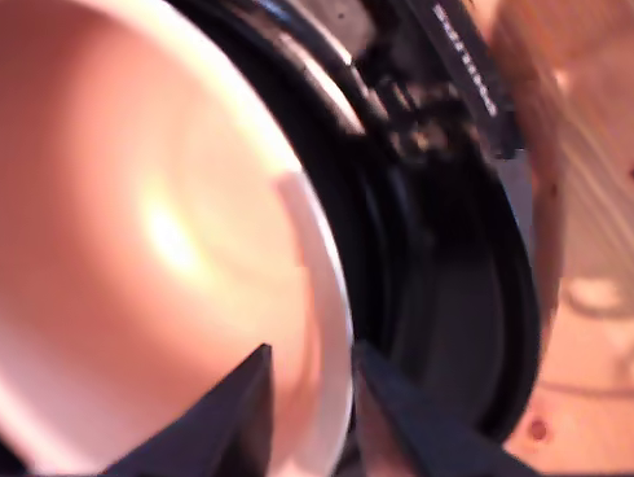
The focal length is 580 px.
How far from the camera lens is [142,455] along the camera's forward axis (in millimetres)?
85

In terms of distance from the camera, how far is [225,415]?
97 mm

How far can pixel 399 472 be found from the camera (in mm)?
93

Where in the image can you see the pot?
[102, 214]

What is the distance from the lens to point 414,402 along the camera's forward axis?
10.1 centimetres

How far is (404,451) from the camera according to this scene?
8.8cm

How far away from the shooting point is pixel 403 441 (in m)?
0.089
